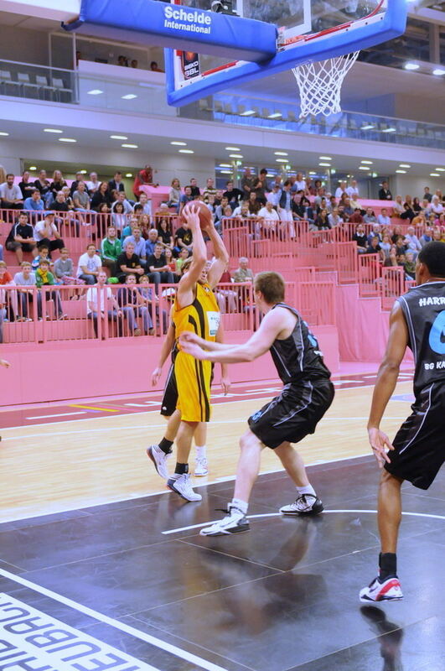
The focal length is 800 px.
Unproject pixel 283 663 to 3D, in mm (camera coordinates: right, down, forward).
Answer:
(269, 1437, 3508)

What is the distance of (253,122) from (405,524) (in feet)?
71.0

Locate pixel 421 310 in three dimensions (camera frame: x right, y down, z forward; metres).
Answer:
(1.02, -0.13, 4.11)

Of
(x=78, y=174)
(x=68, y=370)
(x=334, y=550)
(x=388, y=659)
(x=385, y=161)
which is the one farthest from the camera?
(x=385, y=161)

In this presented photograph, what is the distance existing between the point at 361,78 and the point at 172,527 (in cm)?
2954

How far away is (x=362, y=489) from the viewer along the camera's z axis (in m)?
6.85

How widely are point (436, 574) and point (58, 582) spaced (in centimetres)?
220

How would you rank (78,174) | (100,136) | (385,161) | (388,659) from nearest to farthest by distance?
1. (388,659)
2. (78,174)
3. (100,136)
4. (385,161)

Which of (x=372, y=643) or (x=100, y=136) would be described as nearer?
(x=372, y=643)

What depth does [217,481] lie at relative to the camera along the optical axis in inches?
289

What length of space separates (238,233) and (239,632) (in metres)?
17.7

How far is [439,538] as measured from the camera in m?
5.33

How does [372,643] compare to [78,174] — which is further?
[78,174]

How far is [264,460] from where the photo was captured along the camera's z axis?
841 centimetres

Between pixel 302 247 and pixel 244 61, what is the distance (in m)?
12.8

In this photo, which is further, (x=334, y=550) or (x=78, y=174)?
(x=78, y=174)

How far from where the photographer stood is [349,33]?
9086 millimetres

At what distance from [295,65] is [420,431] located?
665 cm

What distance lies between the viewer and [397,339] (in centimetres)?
410

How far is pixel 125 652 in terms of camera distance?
144 inches

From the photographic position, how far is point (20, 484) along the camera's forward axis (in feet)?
24.4

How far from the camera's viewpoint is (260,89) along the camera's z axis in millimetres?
31500

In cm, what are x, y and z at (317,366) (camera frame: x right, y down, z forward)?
(69, 23, 580)
